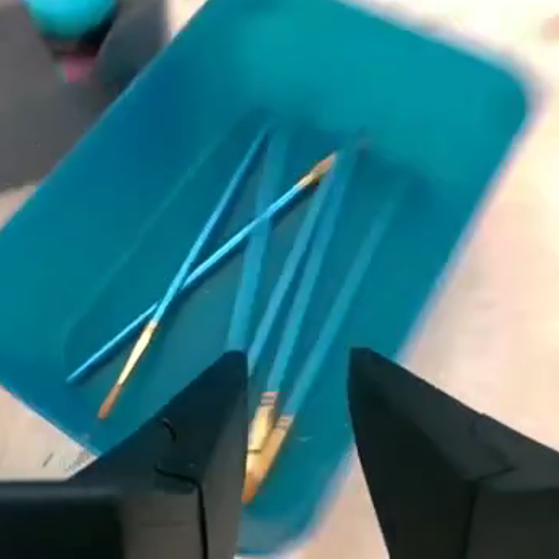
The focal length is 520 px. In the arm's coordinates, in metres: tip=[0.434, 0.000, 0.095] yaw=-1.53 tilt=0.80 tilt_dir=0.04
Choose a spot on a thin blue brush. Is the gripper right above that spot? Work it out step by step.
Thin blue brush: pixel (279, 140)
Spot straight below the gripper: (275, 440)
Error right in the image ≈ 0.004 m
Error up in the image ≈ 0.134 m
Image right, in the arm's axes = (cos(yaw), sin(yaw)) = (cos(-1.53), sin(-1.53)) = (0.041, -0.999)
Image up, in the arm's axes = (-sin(yaw), cos(yaw)) = (0.999, 0.041)
Move = error right × image right + error up × image up = 0.004 × (0.041, -0.999) + 0.134 × (0.999, 0.041) = (0.134, 0.001) m
Goal = tip + move = (0.434, 0.000) + (0.134, 0.001) = (0.568, 0.001) m
Distance to move = √(0.134² + 0.001²) = 0.134 m
Lined up (within 0.02 m)? 0.134 ≥ 0.02, so no
